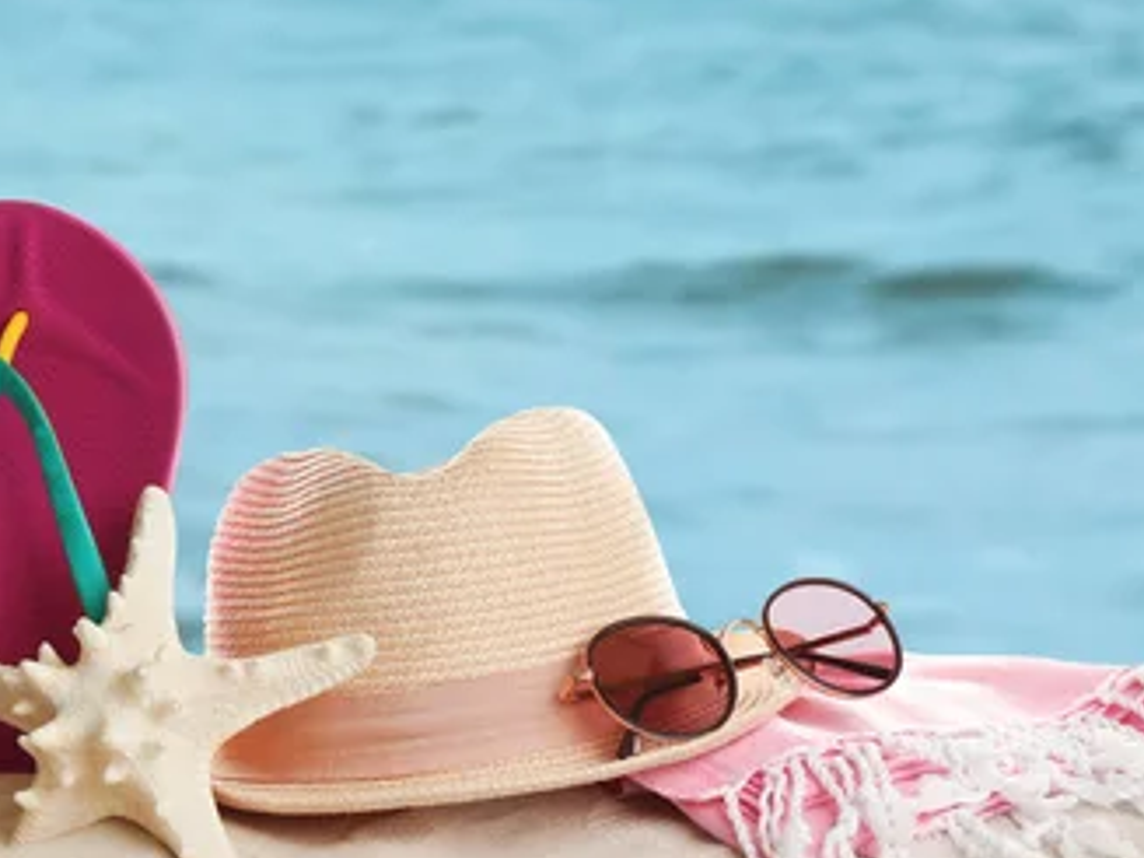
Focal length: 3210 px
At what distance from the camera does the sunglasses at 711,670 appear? 1165 mm
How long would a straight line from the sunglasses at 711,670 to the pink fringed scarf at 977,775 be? 105 mm
